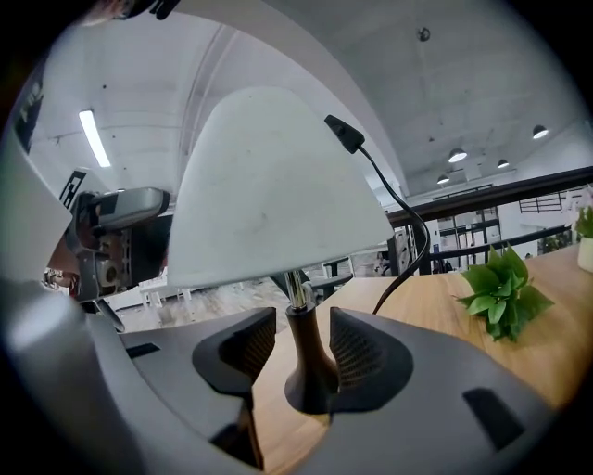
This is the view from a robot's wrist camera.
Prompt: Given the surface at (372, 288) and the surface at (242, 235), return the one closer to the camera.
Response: The surface at (242, 235)

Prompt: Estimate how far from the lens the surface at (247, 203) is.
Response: 6.1 centimeters

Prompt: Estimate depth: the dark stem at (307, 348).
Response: 14.7 centimeters

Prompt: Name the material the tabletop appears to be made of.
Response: Light brown wood

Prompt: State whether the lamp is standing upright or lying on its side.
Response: Standing upright

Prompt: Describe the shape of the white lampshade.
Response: It is a rounded dome or bell shape that widens toward the bottom.

